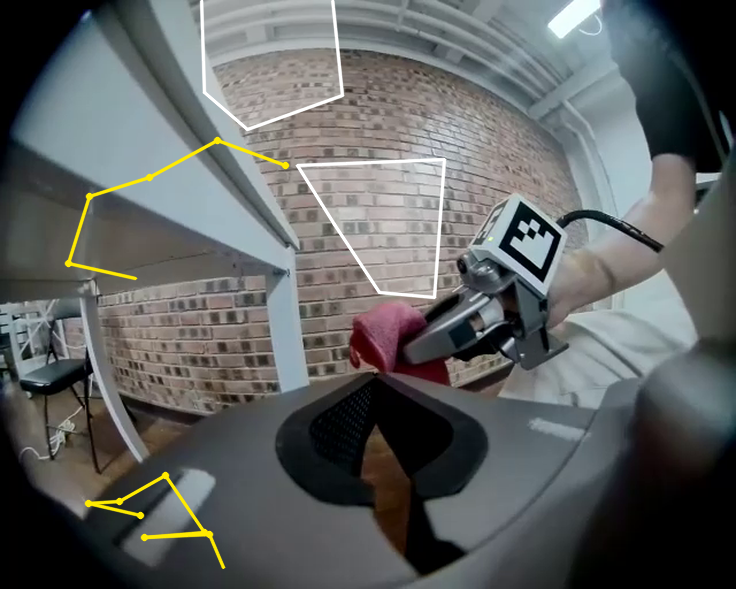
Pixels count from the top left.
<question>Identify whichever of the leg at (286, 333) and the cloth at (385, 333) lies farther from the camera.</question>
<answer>the leg</answer>
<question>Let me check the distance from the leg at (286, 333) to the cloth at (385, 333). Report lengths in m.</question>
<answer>0.217 m</answer>
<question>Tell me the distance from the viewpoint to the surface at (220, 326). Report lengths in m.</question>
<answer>0.547 m</answer>
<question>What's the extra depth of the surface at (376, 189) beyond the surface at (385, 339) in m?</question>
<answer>0.514 m</answer>
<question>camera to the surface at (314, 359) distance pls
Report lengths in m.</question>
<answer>0.624 m</answer>
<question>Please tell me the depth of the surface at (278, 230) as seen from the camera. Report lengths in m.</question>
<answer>0.214 m</answer>
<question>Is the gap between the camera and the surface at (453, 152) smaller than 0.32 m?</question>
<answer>no</answer>
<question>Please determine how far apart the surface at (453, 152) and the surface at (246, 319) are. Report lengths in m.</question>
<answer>1.264 m</answer>
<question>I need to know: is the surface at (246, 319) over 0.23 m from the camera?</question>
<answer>yes</answer>
